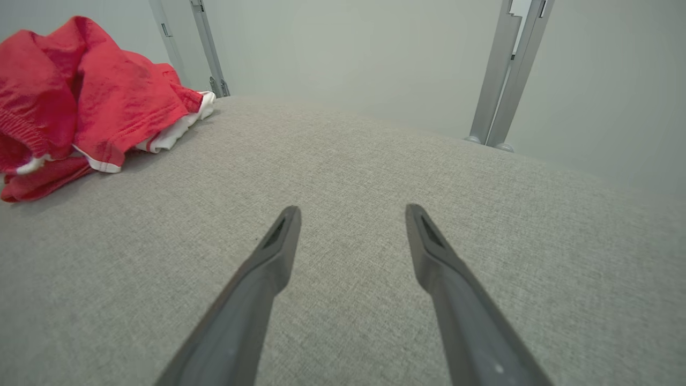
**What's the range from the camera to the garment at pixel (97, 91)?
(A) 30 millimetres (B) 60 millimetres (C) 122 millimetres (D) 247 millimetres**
(D)

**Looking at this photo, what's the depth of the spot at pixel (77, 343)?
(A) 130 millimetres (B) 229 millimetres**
(A)

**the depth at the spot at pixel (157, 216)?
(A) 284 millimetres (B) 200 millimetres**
(B)

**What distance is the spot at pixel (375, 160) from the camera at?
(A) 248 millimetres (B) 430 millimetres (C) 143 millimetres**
(A)

